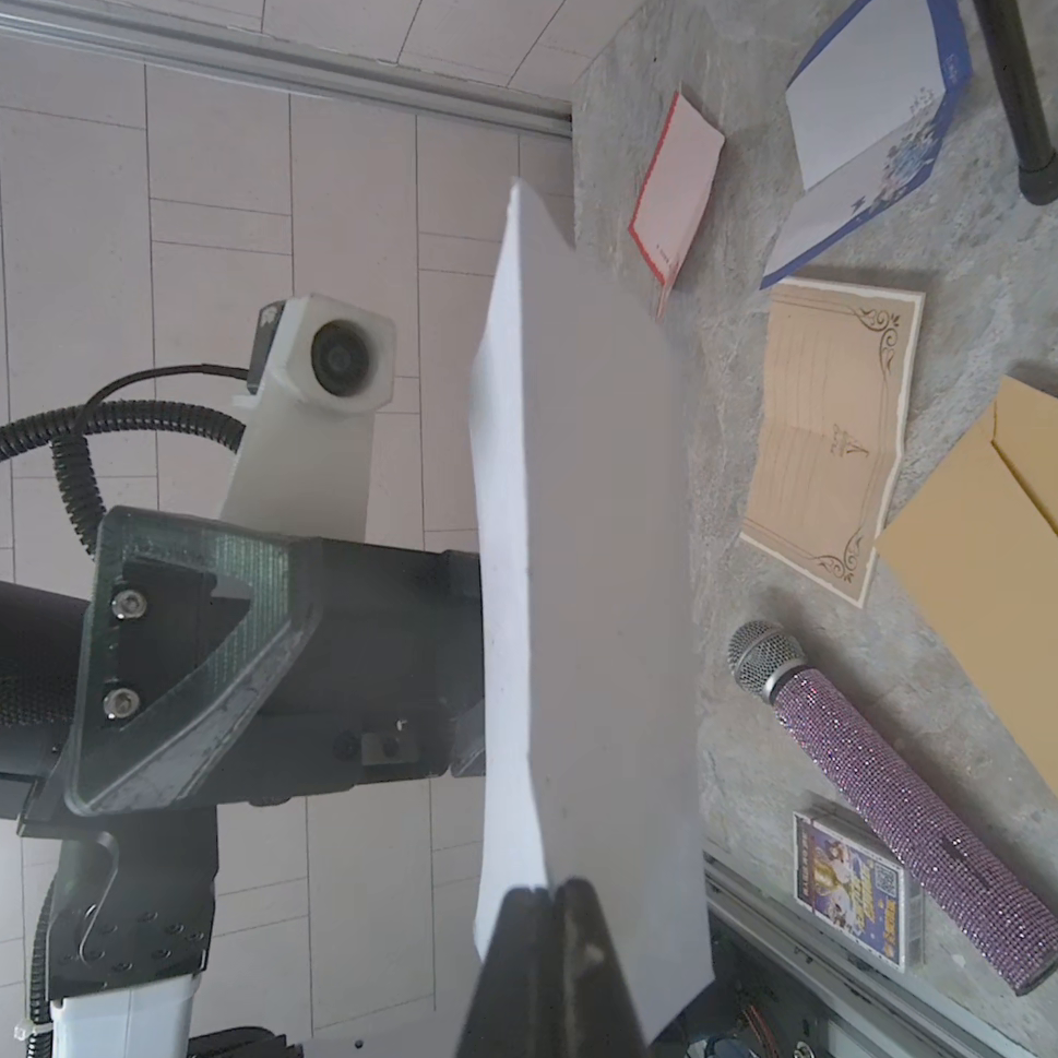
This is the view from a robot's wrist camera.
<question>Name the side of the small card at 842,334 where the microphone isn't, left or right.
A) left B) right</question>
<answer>A) left</answer>
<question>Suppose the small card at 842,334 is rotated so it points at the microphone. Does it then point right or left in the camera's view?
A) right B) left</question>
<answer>A) right</answer>
